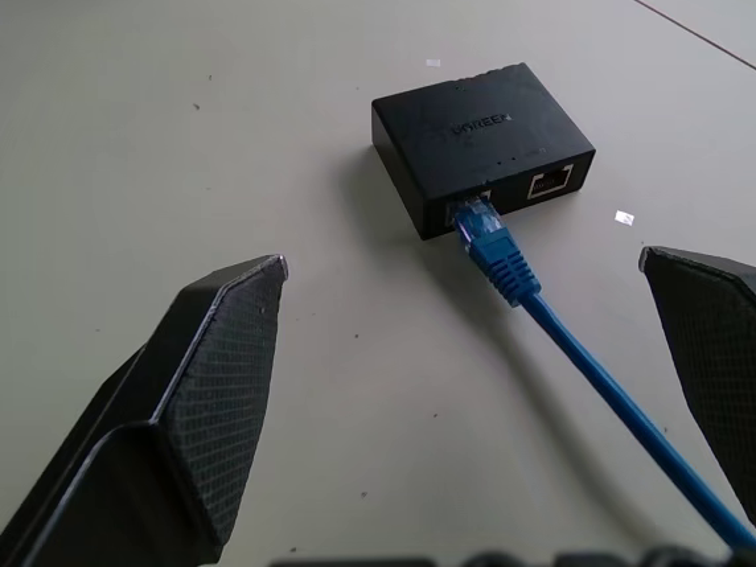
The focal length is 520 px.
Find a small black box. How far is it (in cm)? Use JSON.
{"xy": [489, 134], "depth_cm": 15.5}
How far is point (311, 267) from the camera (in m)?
0.144
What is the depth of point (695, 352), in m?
0.084
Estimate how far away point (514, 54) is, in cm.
20.1
